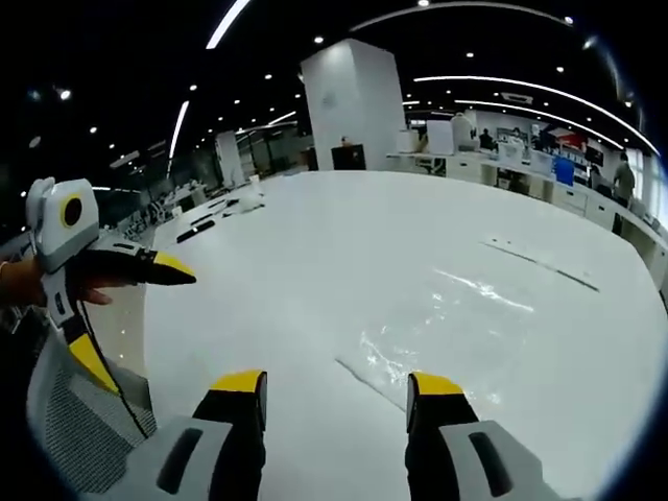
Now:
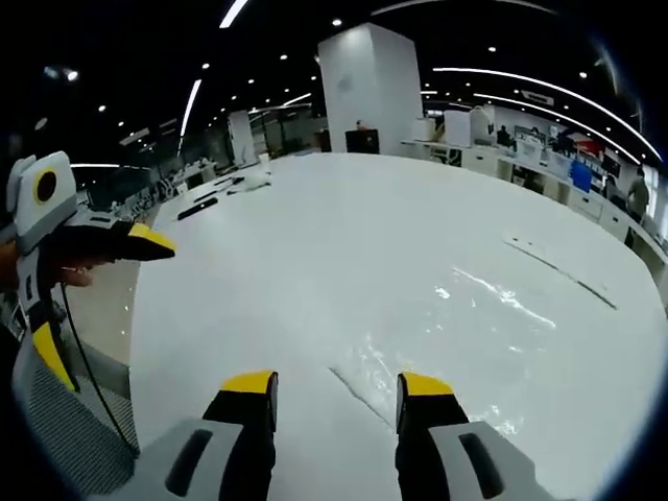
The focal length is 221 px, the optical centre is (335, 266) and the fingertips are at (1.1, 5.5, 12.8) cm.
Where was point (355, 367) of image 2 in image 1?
[355, 360]
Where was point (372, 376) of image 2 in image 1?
[372, 365]
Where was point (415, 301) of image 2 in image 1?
[405, 302]
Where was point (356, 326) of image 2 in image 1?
[354, 326]
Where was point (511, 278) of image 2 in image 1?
[493, 275]
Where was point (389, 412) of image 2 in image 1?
[391, 393]
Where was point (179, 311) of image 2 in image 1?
[191, 326]
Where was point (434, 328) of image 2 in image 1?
[424, 323]
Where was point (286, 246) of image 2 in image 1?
[286, 262]
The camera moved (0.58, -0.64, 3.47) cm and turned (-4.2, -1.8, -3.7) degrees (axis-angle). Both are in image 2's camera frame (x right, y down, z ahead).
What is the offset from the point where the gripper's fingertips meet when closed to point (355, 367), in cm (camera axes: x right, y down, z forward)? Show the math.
Match in image 1: (355, 360)
Lens distortion: small
Corrected for the turn = (355, 360) rotated by (4.2, 1.8, 3.7) degrees = (356, 343)
Parallax in y = 343 - 367 = -24 px
Pixels from centre = 343 - 266 = 77 px
Depth = (focal length × move down - pixels from centre × move ahead) / parallax = (221 × (-0.64) - 77 × 3.47) / (-24) = (-141.44 - 267.19) / (-24) = -408.63 / (-24) = 17.0 cm
Right of the camera ≈ 1.7 cm
Down from the camera ≈ 8.4 cm
Offset = (right, down, depth) - fingertips = (1.7, 8.4, 17.0) - (1.1, 5.5, 12.8) = (0.6, 2.9, 4.2) cm
If I closed now, would that point be between the fingertips? no
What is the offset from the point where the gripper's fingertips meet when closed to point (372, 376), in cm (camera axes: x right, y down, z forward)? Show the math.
Match in image 1: (372, 365)
Lens distortion: small
Corrected for the turn = (372, 365) rotated by (4.2, 1.8, 3.7) degrees = (372, 349)
Parallax in y = 349 - 376 = -27 px
Pixels from centre = 349 - 266 = 83 px
Depth = (focal length × move down - pixels from centre × move ahead) / parallax = (221 × (-0.64) - 83 × 3.47) / (-27) = (-141.44 - 288.01) / (-27) = -429.45 / (-27) = 15.9 cm
Right of the camera ≈ 2.9 cm
Down from the camera ≈ 8.8 cm
Offset = (right, down, depth) - fingertips = (2.9, 8.8, 15.9) - (1.1, 5.5, 12.8) = (1.8, 3.3, 3.1) cm
If I closed now, would that point be between the fingertips? no
